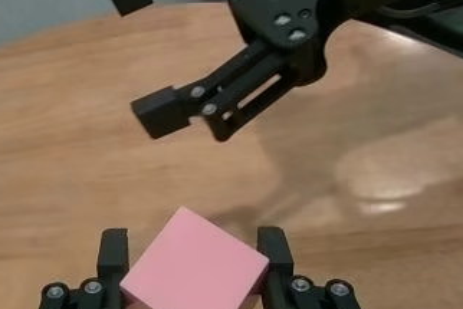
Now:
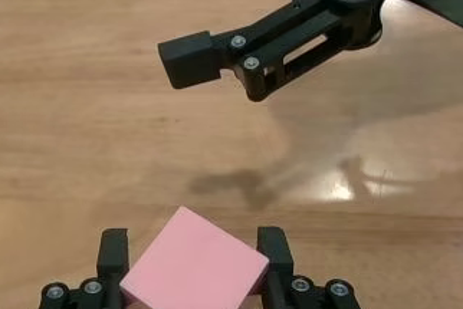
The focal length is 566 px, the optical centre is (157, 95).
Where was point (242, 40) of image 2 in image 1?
[201, 90]
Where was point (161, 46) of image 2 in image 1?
[134, 104]
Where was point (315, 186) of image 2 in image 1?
[307, 212]
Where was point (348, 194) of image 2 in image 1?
[339, 216]
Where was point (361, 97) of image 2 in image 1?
[345, 124]
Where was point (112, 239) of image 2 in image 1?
on the gripper
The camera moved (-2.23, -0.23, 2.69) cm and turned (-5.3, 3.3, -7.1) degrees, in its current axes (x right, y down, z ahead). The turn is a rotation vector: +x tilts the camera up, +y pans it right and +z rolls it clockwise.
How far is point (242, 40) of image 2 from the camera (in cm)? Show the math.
Same point in image 1: (201, 90)
Lens distortion: small
Without the rotation = (201, 90) rotated by (5.3, -3.3, 7.1) degrees = (172, 41)
Shift in x = 172 − 242 = -70 px
Pixels from centre = 172 − 157 = 15 px
Depth = (focal length × move right − pixels from centre × move ahead) / shift = (566 × (-2.23) − 15 × 2.69) / (-70) = (-1262.18 − 40.35) / (-70) = -1302.53 / (-70) = 18.6 cm
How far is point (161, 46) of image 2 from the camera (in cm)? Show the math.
Same point in image 1: (134, 104)
Lens distortion: small
Without the rotation = (134, 104) rotated by (5.3, -3.3, 7.1) degrees = (103, 47)
Shift in x = 103 − 161 = -58 px
Pixels from centre = 103 − 157 = -54 px
Depth = (focal length × move right − pixels from centre × move ahead) / shift = (566 × (-2.23) − (-54) × 2.69) / (-58) = (-1262.18 − (-145.26)) / (-58) = -1116.92 / (-58) = 19.3 cm
